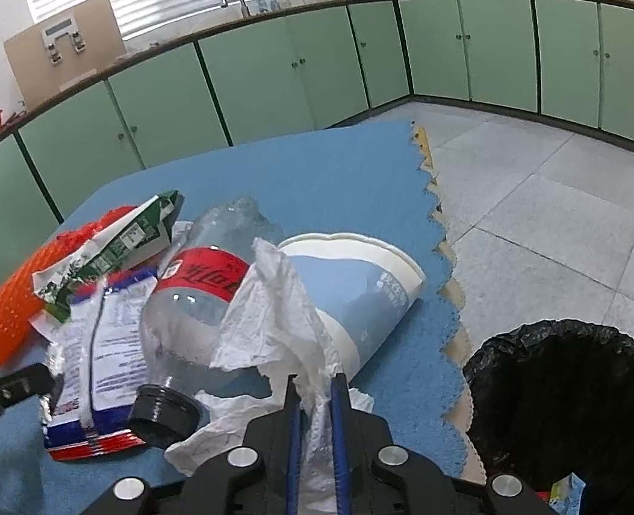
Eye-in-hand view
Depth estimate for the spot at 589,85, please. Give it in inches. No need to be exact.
54 in
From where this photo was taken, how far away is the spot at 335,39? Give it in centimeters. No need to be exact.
186 cm
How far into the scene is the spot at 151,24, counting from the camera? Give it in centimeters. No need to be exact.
168 cm
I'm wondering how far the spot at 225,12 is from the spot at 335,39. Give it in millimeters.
684 mm
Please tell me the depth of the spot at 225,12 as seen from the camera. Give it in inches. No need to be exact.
72 in
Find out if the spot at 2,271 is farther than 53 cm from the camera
Yes
